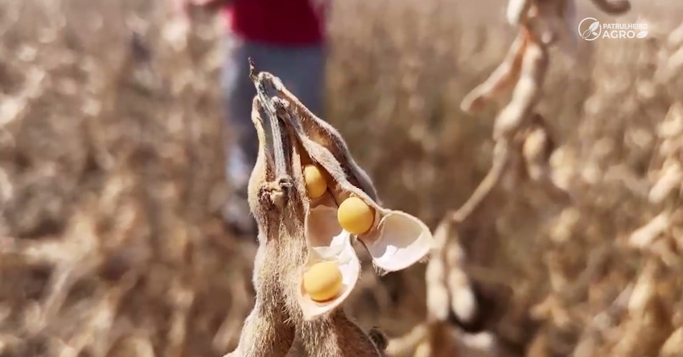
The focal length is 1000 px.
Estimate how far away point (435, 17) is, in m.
5.048
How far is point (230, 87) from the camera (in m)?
4.520
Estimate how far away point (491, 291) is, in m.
3.686
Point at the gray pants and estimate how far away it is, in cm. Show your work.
Position in the image: (243, 92)
Edges: (226, 179), (291, 47)
Apparent span = sqrt((291 - 226)^2 + (179 - 47)^2) = 147 px
Physical span ≈ 66.0 cm
Distance from the camera = focal length * physical span / apparent span = 1000 * 66.0 / 147 = 449.0 cm
